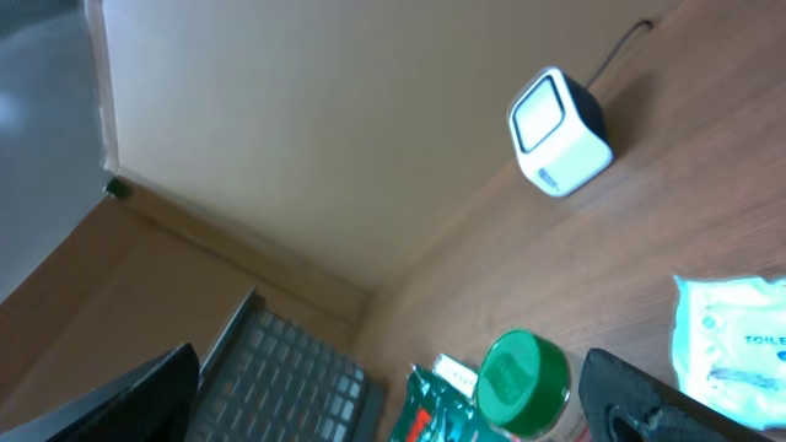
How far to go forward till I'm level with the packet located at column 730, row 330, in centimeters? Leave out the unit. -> 9.1
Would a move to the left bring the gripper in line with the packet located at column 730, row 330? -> no
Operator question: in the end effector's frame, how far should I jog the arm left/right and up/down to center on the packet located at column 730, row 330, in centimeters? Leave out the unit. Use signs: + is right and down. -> [17.5, 6.5]
